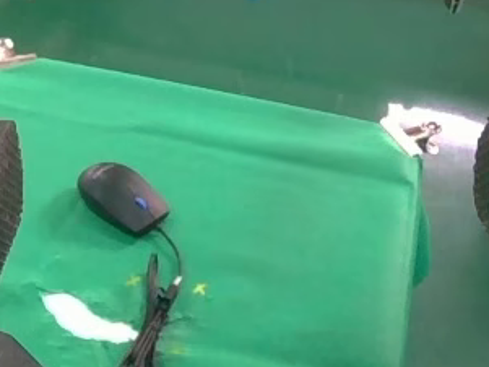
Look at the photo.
0.08m of clearance, enough for the black mouse at (122, 195)?
Yes
For this image, determine the depth of the black mouse at (122, 195). [meters]
About 0.722m
